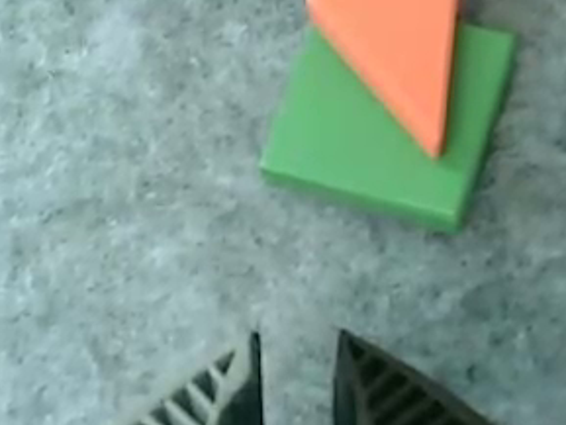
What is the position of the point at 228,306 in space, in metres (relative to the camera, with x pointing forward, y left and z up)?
(0.142, 0.009, -0.015)

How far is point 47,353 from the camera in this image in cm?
14.7

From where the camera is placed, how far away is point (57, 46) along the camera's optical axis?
0.501ft

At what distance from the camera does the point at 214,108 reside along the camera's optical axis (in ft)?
0.480

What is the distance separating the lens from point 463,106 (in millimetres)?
136

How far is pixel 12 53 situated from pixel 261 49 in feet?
0.140

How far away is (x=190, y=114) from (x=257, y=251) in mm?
25

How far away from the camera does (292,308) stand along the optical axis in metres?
0.140

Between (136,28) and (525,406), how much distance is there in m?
0.088

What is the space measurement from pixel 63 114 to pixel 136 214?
0.022m

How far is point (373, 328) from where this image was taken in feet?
0.452

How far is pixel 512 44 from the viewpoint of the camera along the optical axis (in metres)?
0.136

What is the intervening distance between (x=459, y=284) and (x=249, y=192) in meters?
0.036

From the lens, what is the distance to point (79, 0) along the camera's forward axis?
0.154 metres

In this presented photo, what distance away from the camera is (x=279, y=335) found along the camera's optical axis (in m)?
0.140

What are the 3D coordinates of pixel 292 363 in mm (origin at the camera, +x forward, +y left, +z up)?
(139, -2, -24)

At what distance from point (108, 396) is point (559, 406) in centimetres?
7.0

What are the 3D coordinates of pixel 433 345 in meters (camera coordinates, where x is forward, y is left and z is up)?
(0.136, -0.023, -0.020)
